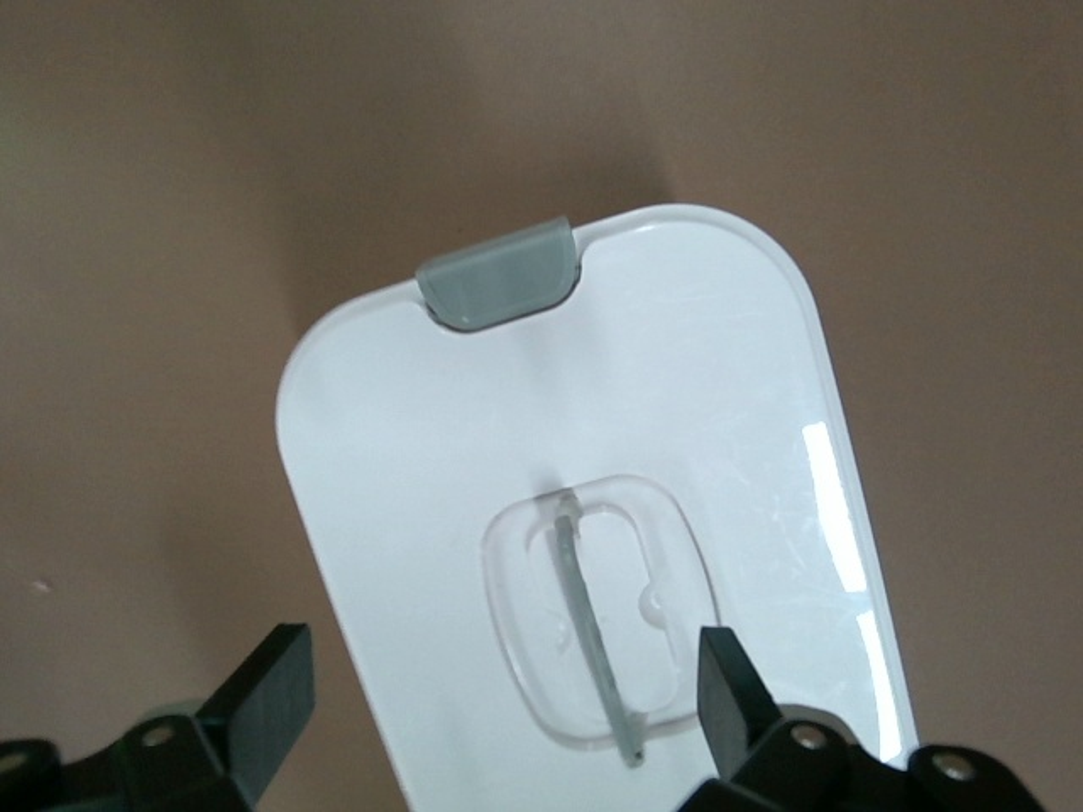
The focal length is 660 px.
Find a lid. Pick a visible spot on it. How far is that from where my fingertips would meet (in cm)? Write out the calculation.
Where the fingertips would meet: pixel (505, 661), depth ~ 16.4 cm
Lid: pixel (577, 482), depth ~ 27.9 cm
Forward = object depth - fingertip depth = 27.9 - 16.4 = 11.5 cm
Right of the fingertips ~ 2.3 cm
Down from the fingertips ~ -3.3 cm
Distance = sqrt(forward**2 + right**2 + down**2) = sqrt(11.5**2 + 2.3**2 + (-3.3)**2) = 12.2 cm
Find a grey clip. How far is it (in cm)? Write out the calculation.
Location: (516, 274)
Opposite edges: (428, 303), (576, 256)
Apparent size = sqrt((576 - 428)**2 + (303 - 256)**2) = 155 px
Real size ~ 6.3 cm
Distance from the camera = focal length * real size / apparent size = 660 * 6.3 / 155 = 26.8 cm
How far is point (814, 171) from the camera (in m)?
0.391
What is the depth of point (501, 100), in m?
0.398
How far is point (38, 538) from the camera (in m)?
0.468
